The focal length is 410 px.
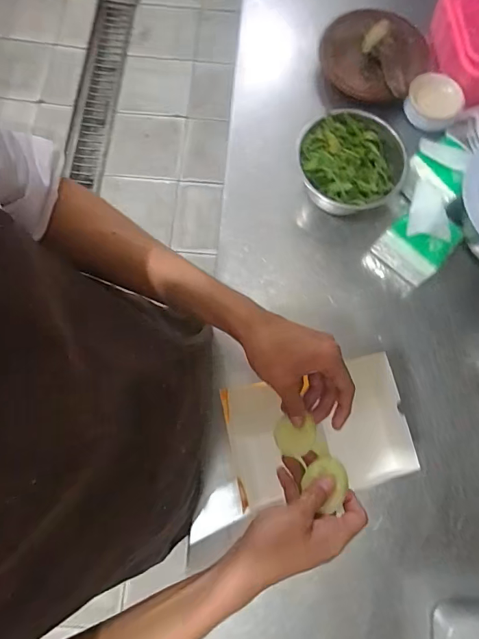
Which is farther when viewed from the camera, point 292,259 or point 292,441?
point 292,259

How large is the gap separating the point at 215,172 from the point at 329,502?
1452 millimetres

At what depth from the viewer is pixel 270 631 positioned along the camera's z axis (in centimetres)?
55.3

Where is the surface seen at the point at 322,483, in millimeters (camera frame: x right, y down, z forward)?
(80, 155, 401)

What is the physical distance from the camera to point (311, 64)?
2.648 feet

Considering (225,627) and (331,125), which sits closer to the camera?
(225,627)

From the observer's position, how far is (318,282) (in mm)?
660

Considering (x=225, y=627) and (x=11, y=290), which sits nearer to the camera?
(x=11, y=290)

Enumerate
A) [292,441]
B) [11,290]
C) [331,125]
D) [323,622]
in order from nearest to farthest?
[11,290], [292,441], [323,622], [331,125]

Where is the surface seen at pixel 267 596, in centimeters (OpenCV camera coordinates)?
(3.8, 36.0, 56.4)

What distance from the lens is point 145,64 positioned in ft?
5.804

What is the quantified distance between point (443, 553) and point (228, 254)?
1.706ft

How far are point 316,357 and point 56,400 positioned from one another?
238 mm

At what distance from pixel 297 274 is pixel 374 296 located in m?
0.127

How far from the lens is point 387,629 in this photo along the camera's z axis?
55.1 cm

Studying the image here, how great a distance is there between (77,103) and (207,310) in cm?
174.4

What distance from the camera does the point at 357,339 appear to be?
2.081 feet

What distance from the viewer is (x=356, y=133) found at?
0.627m

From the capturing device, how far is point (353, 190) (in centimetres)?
61.0

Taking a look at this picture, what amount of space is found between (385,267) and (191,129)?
1.314m

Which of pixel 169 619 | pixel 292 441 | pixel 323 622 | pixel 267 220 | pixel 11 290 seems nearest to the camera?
pixel 11 290

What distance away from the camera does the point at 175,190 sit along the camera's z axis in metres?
1.640

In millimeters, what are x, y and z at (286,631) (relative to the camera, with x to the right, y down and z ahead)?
(62, 398, 554)
